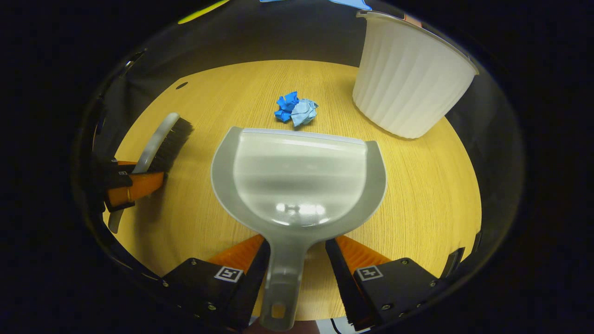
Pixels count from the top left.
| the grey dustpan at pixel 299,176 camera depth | 17.2 cm |
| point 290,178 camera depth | 17.1 cm |
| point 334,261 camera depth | 9.9 cm |
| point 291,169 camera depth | 17.5 cm |
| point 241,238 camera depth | 15.8 cm |
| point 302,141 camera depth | 18.3 cm |
